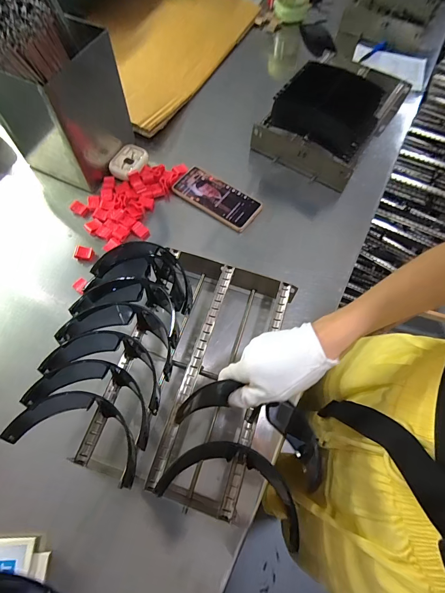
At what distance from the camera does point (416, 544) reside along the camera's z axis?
0.269 m

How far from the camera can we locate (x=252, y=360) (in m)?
0.335

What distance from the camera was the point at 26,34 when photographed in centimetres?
34.8

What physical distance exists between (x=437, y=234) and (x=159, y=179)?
722mm

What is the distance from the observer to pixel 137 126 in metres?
0.648

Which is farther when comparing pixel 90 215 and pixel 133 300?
pixel 90 215

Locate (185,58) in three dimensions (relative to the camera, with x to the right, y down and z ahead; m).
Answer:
(-0.118, -0.748, 1.003)

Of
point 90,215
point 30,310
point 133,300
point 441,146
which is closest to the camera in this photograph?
point 133,300

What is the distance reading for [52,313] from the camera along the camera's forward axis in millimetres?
503

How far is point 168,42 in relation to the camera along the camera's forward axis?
37.87 inches

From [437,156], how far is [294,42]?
0.522 m

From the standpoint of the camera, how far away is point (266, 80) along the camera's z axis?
963 mm

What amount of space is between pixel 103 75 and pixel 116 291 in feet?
1.495

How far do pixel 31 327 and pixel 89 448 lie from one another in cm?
22.2

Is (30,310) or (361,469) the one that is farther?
(30,310)

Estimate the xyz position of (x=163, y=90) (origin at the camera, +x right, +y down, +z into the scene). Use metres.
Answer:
(-0.144, -0.497, 0.774)

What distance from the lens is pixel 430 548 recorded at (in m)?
0.263

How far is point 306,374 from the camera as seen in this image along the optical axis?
31.0cm

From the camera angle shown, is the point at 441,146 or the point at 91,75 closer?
the point at 91,75

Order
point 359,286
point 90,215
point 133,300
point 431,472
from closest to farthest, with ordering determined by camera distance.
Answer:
point 431,472, point 133,300, point 90,215, point 359,286

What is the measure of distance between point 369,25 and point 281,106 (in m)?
0.552

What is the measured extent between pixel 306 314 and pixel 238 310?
4.29 inches

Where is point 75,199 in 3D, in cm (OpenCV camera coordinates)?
(-27.4, -18.1, 59.8)
